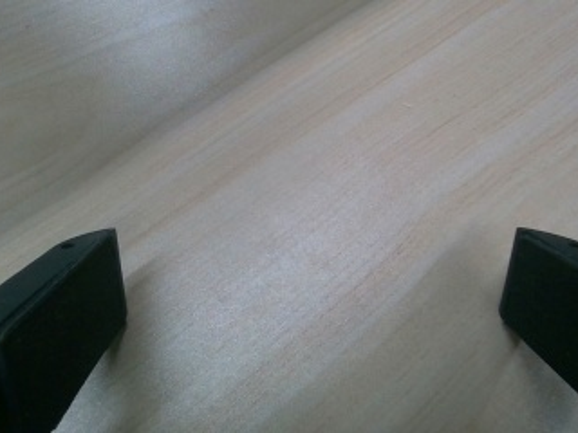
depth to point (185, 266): 12.2 centimetres
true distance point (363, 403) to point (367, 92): 11.4 centimetres
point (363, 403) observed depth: 11.0 centimetres
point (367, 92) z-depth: 15.9 centimetres
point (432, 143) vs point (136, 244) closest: point (136, 244)
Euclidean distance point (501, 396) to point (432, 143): 8.7 centimetres
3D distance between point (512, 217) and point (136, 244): 12.6 centimetres
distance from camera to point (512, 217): 13.7 centimetres
